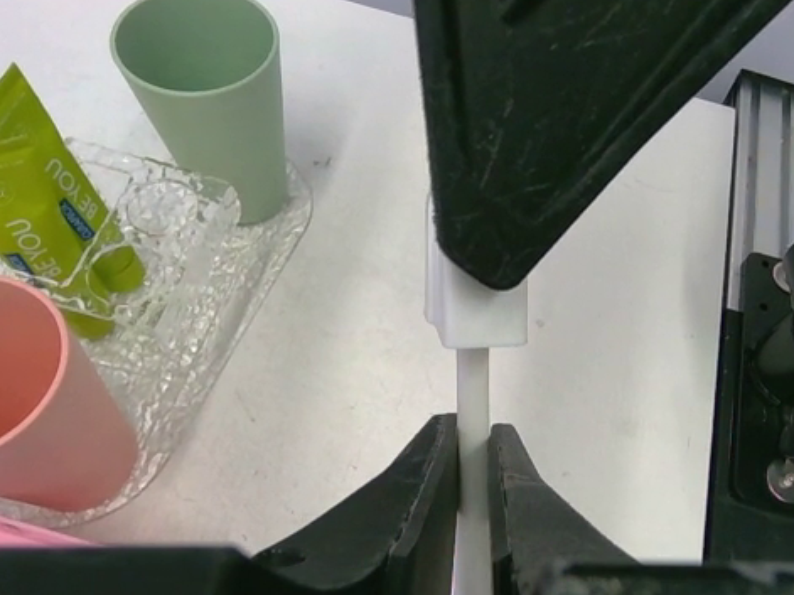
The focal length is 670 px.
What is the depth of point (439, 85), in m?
0.081
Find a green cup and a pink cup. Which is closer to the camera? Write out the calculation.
Green cup: at (193, 48), depth ~ 40.0 cm
Pink cup: at (48, 440), depth ~ 27.5 cm
Compare the depths: 27.5 < 40.0
Closer to the camera: pink cup
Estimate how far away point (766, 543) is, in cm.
41.6
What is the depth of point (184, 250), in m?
0.434
